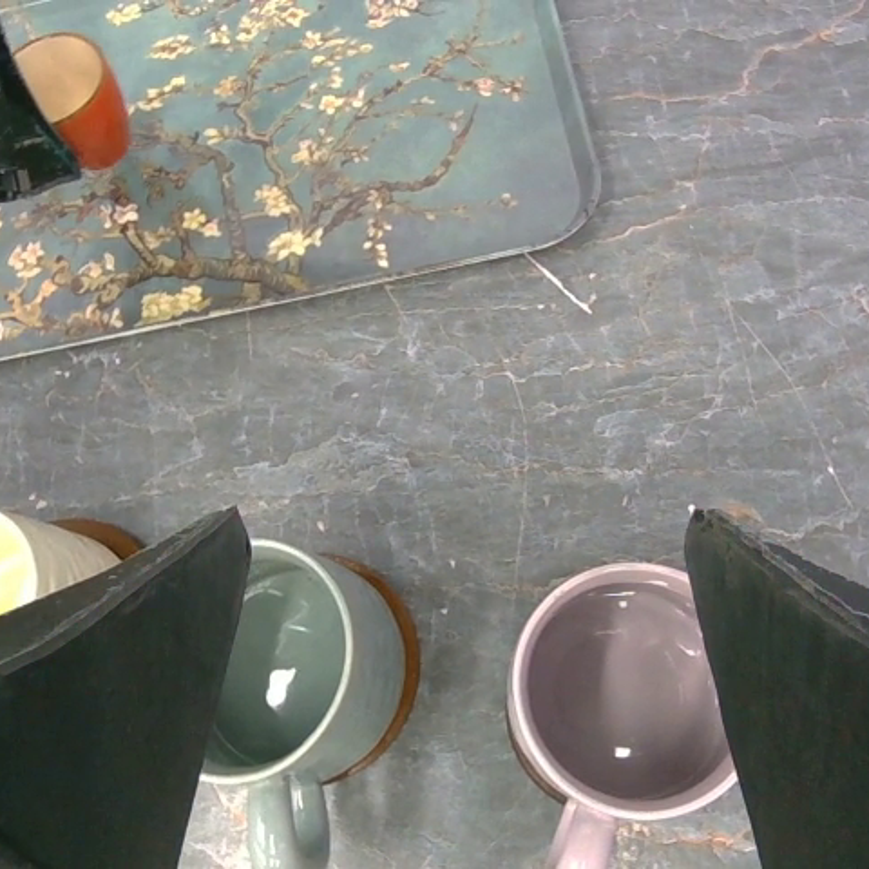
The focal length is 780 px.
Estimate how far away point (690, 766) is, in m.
0.341
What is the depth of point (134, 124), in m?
0.507
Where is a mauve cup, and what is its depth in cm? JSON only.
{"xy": [623, 688], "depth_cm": 36.2}
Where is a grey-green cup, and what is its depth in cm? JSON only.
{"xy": [288, 661], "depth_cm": 38.8}
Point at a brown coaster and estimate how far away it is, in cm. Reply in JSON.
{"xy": [410, 656], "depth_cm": 37.2}
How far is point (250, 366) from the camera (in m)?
0.446
